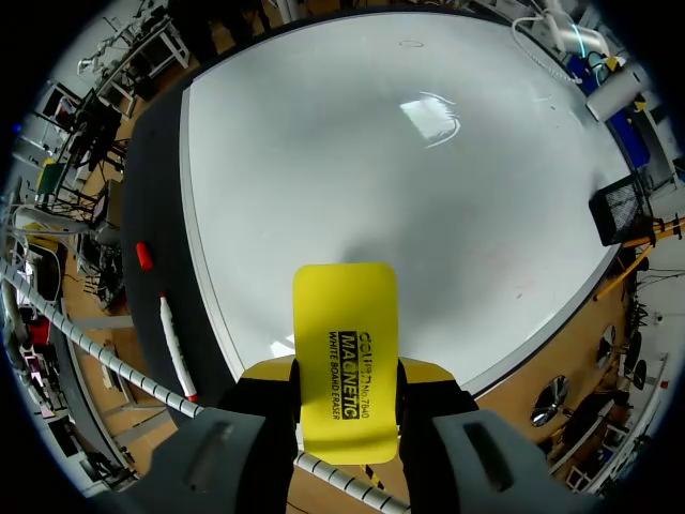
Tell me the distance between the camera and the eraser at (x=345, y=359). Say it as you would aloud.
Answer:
nine centimetres
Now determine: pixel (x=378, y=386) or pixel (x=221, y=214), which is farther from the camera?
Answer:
pixel (x=221, y=214)
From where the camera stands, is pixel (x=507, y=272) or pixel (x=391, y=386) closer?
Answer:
pixel (x=391, y=386)
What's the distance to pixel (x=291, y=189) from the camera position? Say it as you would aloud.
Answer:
nineteen centimetres
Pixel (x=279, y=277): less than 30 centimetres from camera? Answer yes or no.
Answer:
yes
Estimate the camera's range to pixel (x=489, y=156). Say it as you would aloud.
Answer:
eighteen centimetres
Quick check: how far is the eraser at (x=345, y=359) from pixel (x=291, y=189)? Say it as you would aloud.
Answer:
sixteen centimetres
